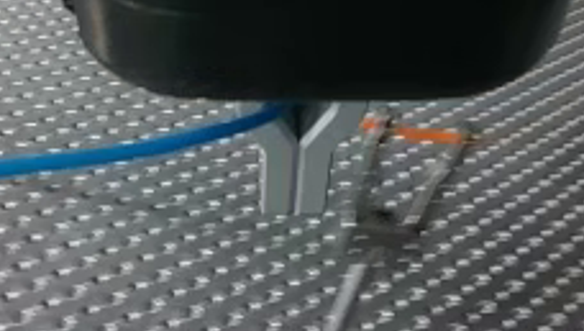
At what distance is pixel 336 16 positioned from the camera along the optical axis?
85 millimetres

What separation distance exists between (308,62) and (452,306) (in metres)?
0.370

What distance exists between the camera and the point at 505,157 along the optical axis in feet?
1.837

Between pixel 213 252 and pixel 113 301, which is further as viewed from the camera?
pixel 213 252

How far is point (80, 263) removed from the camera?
40.4 cm

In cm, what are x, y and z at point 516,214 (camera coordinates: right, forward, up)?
(14.3, 51.3, -3.1)

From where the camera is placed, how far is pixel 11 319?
1.203 ft

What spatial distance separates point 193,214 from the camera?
452 mm

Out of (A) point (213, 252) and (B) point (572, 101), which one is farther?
(B) point (572, 101)

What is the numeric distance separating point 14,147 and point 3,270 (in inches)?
3.83

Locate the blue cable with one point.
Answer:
(1,168)

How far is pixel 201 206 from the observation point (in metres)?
0.456

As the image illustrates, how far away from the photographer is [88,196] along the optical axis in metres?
0.442

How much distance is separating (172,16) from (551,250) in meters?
0.450

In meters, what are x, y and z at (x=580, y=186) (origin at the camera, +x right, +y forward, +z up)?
(0.197, 0.553, -0.014)

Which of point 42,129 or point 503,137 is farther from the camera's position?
point 503,137

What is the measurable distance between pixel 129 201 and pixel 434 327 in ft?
0.602

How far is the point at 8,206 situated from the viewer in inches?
16.64
